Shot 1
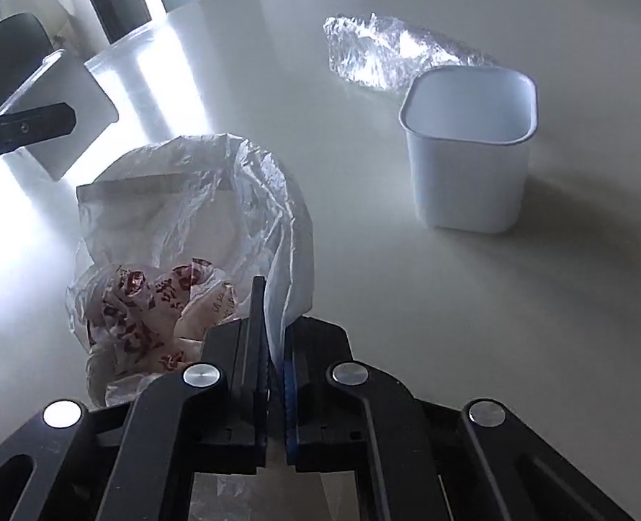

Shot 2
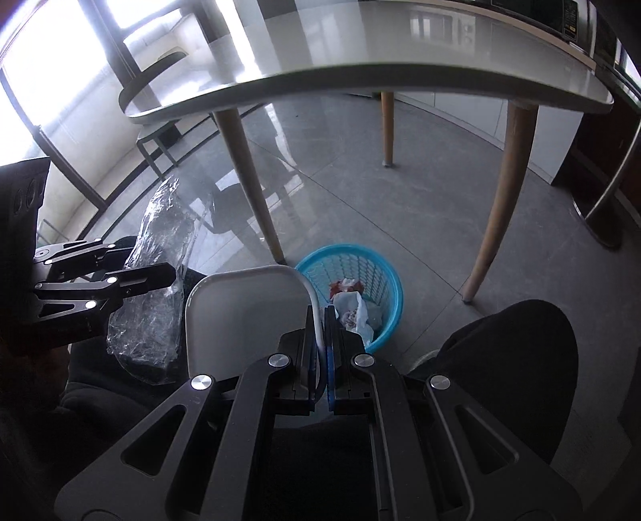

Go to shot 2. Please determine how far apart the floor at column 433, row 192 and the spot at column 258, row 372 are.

1.018 m

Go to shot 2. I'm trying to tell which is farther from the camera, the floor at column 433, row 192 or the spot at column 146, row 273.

the floor at column 433, row 192

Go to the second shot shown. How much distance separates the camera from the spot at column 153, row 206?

0.157 m

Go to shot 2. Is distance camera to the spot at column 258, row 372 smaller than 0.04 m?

no

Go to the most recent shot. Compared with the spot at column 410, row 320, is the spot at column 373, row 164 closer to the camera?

no

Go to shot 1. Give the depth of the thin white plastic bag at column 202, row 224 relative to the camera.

0.147 m

